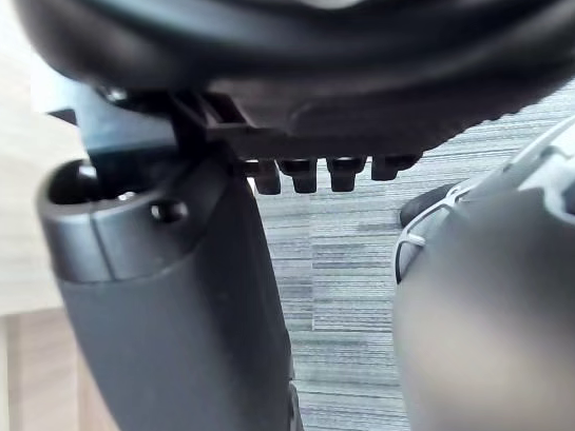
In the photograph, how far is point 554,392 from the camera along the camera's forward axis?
7.9 cm

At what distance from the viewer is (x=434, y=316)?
118 millimetres

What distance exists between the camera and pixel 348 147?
0.071 metres

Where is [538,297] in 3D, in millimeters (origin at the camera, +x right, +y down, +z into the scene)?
(73, 24, 87)

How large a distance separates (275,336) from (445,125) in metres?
0.061

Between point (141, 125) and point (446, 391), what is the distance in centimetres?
11.0

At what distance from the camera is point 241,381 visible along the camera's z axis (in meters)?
0.067

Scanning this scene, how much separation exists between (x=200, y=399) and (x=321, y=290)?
0.548 metres

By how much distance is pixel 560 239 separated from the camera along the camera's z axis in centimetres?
7.8

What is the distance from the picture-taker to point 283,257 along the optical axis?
0.621 metres

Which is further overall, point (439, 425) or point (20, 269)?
point (20, 269)

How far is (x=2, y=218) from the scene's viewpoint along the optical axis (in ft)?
0.727

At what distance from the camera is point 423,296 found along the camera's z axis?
134mm

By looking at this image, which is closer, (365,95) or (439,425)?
(365,95)

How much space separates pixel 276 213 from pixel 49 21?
58.9 cm

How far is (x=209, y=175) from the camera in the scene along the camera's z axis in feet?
0.203

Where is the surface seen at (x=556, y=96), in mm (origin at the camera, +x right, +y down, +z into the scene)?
(459, -204, 524)

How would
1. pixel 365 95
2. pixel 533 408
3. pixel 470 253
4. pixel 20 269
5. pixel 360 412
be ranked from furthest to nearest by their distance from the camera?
pixel 360 412
pixel 20 269
pixel 470 253
pixel 533 408
pixel 365 95

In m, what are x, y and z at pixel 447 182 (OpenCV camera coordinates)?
(0.287, -0.058, 0.556)

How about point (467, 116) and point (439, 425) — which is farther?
point (439, 425)

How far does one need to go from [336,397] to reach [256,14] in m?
0.648

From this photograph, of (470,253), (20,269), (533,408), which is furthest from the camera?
(20,269)
